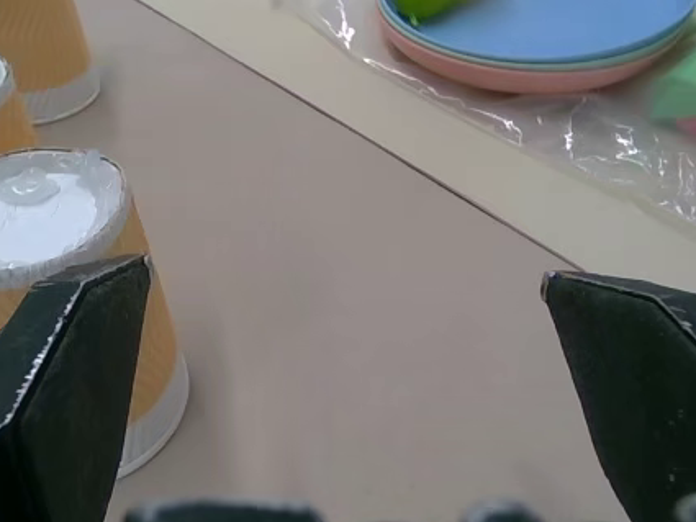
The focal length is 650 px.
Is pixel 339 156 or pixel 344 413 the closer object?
pixel 344 413

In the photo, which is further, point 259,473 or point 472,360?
point 472,360

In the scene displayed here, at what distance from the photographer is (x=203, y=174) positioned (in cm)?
32.1

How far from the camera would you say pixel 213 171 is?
0.323m

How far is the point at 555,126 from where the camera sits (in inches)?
14.15

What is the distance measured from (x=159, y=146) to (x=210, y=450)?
0.182 metres

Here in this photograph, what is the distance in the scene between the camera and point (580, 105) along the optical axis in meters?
0.370

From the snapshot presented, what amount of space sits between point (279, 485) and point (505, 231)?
0.160m

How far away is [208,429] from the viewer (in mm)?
218

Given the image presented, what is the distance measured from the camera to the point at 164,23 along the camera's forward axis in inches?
17.27

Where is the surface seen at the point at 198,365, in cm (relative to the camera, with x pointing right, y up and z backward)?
(-5.5, -3.8, -23.6)

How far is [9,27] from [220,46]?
0.142 metres

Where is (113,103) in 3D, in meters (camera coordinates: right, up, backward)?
(-0.135, 0.090, -0.362)

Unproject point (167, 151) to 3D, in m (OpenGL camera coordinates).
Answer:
(-0.094, 0.057, -0.332)

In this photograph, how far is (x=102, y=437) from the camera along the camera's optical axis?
0.250 ft

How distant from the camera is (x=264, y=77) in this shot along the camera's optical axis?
0.395 m

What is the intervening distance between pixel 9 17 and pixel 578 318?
31.6cm

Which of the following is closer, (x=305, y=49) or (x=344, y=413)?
(x=344, y=413)

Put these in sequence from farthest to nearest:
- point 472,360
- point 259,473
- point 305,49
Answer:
point 305,49, point 472,360, point 259,473

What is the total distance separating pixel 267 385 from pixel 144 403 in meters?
0.050

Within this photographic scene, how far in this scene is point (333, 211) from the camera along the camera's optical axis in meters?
0.306

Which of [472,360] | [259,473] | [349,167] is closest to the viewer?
[259,473]
